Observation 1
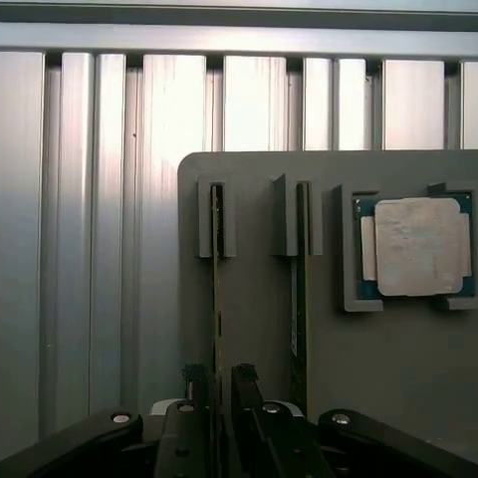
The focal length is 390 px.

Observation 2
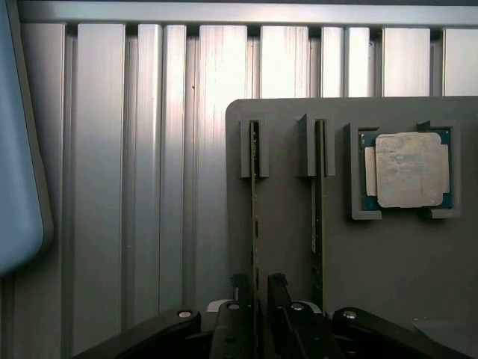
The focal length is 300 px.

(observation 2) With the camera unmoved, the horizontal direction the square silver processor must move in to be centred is left.
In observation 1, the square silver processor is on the right.
